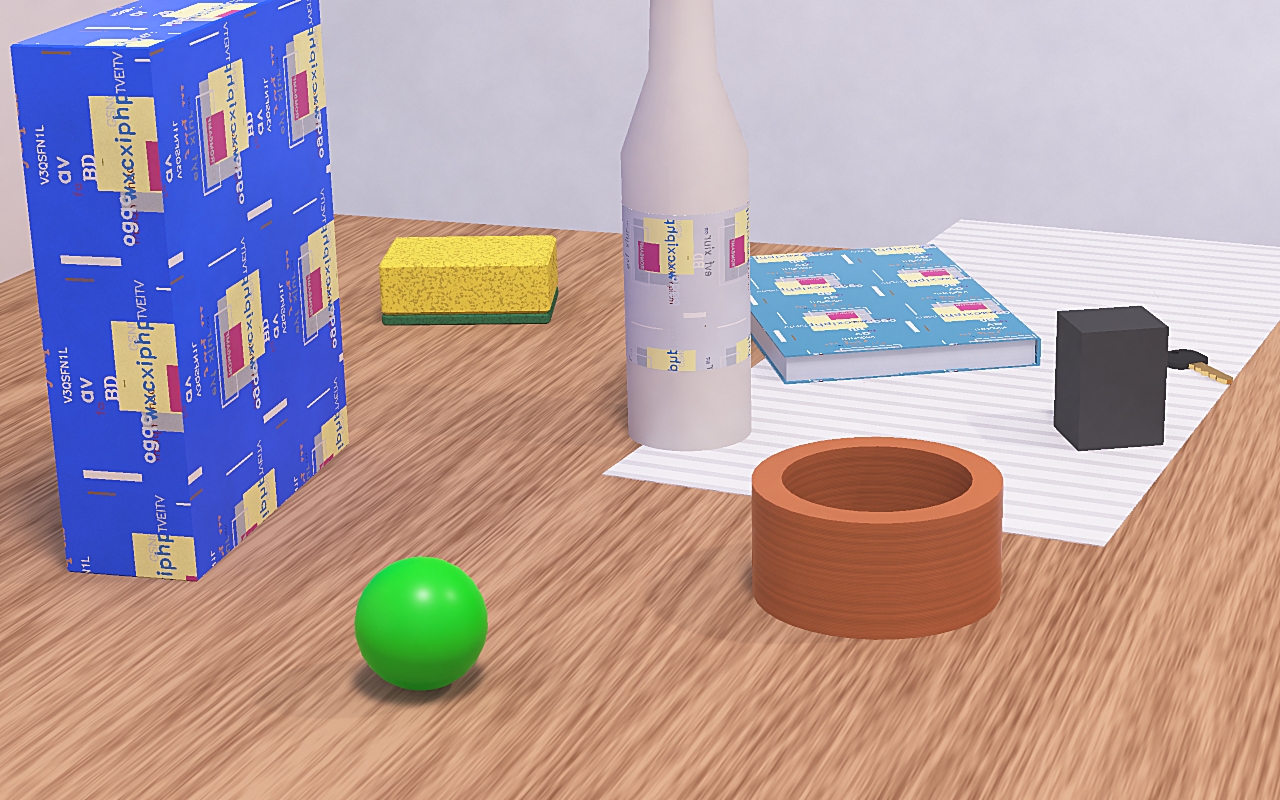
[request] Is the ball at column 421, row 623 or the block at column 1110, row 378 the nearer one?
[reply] ball
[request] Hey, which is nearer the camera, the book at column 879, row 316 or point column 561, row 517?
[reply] point column 561, row 517
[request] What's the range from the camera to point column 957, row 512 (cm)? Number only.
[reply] 90.1
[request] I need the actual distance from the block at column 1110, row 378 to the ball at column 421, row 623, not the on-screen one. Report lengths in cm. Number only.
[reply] 39.7
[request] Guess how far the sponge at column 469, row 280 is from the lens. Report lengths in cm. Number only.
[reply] 132.2
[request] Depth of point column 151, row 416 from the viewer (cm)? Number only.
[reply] 95.9
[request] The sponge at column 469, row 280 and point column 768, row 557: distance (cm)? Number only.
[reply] 44.2
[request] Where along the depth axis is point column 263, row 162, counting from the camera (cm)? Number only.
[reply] 102.1
